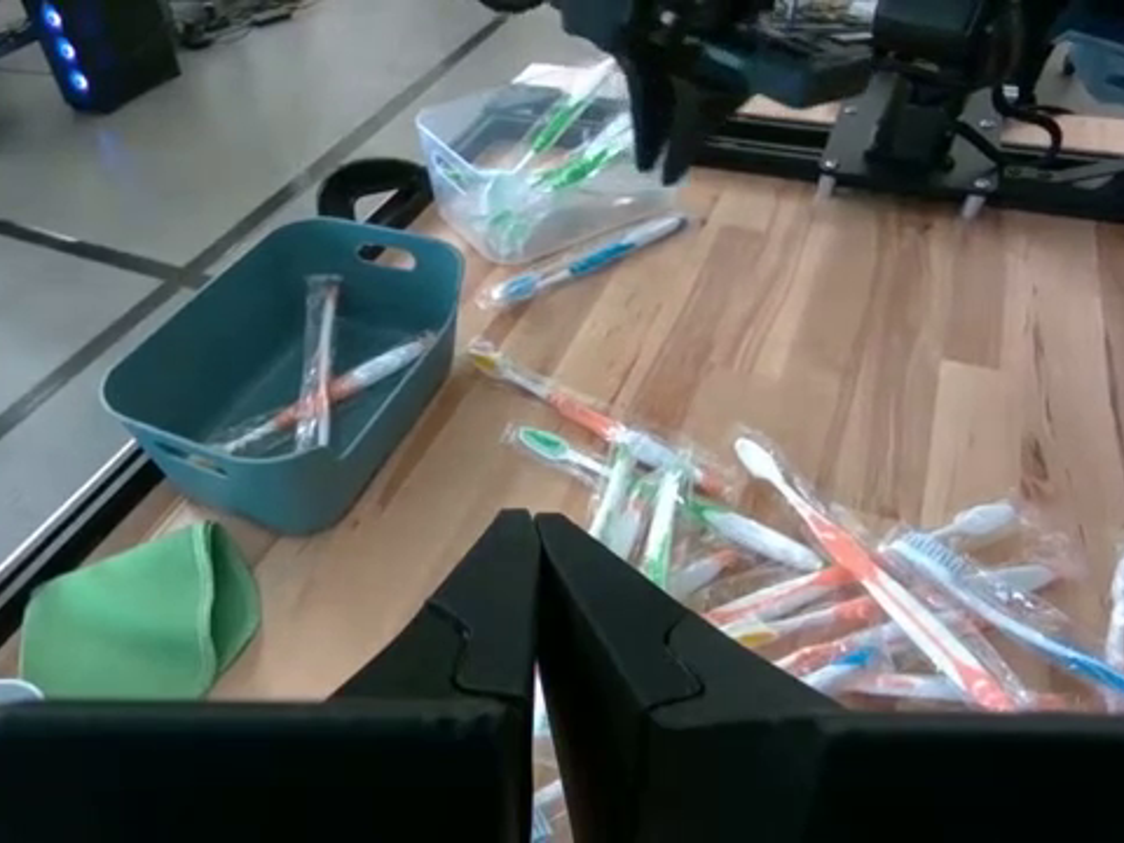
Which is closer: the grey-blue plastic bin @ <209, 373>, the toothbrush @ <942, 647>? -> The toothbrush
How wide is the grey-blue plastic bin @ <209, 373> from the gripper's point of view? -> Roughly 8.6 inches
